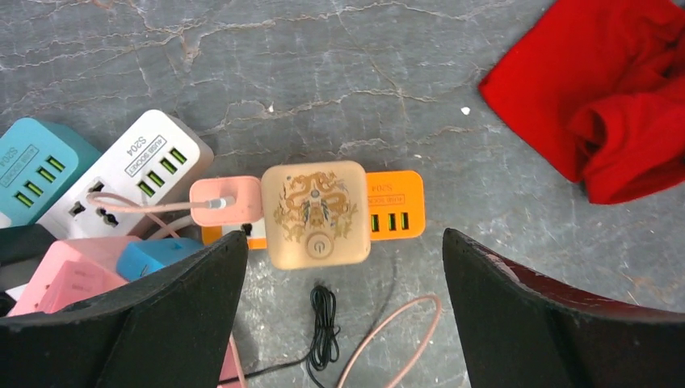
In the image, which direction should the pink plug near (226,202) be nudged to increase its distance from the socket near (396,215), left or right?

Left

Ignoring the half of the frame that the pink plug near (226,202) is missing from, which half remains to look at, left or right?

Left

